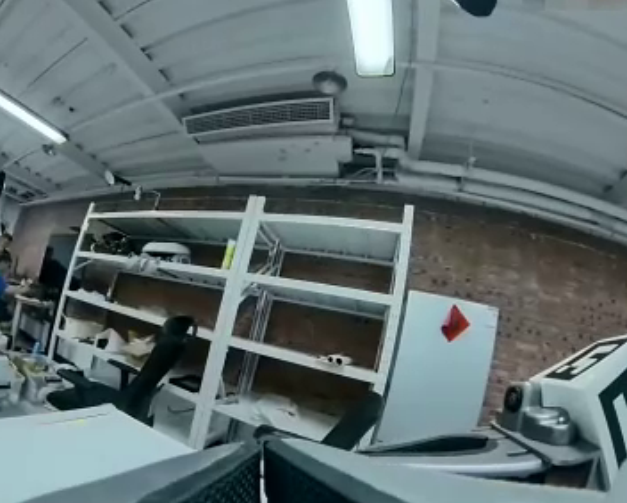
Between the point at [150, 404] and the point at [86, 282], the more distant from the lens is the point at [86, 282].
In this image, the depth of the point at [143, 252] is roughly 6 ft.
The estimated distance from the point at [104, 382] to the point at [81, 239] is 5 ft.
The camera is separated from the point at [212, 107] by 8 ft.
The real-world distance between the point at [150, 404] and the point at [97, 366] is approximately 6 ft.
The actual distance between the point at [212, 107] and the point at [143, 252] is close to 5 ft.
